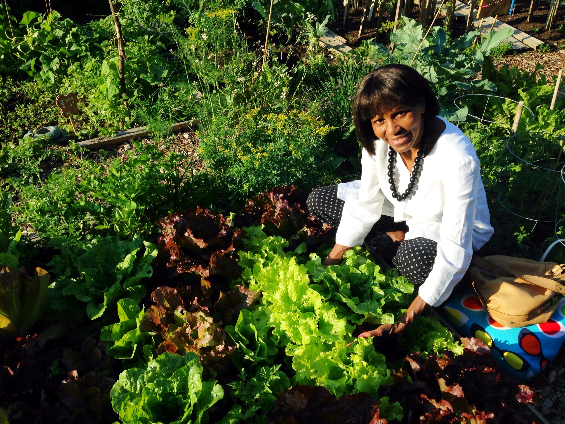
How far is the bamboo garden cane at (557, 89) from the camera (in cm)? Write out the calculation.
Edges: (561, 69), (551, 109)
Actual span: about 35.1 cm
Apparent span = sqrt((561 - 551)^2 + (109 - 69)^2) = 41 px
Focal length: about 440 px
Distance = focal length * actual span / apparent span = 440 * 35.1 / 41 = 376.7 cm
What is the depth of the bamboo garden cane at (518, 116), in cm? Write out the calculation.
Edges: (522, 100), (513, 133)
Actual span: about 26.9 cm
Apparent span = sqrt((522 - 513)^2 + (133 - 100)^2) = 34 px
Distance = focal length * actual span / apparent span = 440 * 26.9 / 34 = 348.1 cm
